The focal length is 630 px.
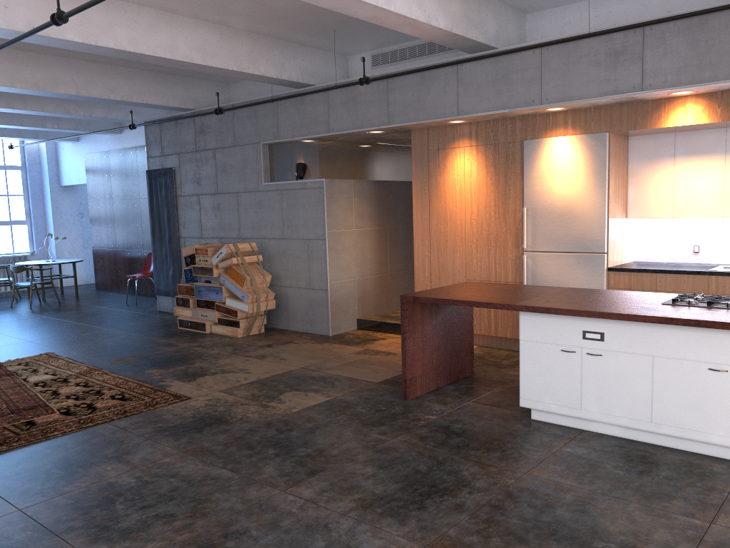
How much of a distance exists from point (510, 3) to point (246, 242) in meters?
4.68

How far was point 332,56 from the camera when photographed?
9077 millimetres

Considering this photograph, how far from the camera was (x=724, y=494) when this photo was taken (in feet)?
12.3

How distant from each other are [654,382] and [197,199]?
803 cm

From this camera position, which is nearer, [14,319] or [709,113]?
[709,113]

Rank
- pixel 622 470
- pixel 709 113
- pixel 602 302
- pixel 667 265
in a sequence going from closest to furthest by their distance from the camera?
1. pixel 622 470
2. pixel 602 302
3. pixel 709 113
4. pixel 667 265

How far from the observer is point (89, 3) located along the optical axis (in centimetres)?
460

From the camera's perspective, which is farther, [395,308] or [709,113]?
[395,308]

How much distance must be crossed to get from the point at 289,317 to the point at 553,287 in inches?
180

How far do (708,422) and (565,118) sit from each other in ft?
12.3

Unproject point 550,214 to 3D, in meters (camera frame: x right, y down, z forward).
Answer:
(1.74, -0.81, 6.94)

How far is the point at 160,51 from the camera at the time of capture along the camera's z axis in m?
7.02

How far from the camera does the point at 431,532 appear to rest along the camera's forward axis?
11.1 ft

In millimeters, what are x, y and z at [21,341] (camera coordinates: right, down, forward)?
(-5253, 760, 8960)

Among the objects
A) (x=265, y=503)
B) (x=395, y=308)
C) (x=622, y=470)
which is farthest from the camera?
(x=395, y=308)

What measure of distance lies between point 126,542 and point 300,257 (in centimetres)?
584

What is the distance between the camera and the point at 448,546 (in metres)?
3.24

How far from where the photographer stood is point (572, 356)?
479cm

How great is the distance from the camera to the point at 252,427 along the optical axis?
5.11 meters

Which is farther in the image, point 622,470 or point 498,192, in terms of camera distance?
point 498,192

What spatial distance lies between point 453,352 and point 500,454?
1914 mm

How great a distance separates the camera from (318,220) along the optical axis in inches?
339

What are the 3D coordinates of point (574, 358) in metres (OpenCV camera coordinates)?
(1.38, 0.53, 4.78)
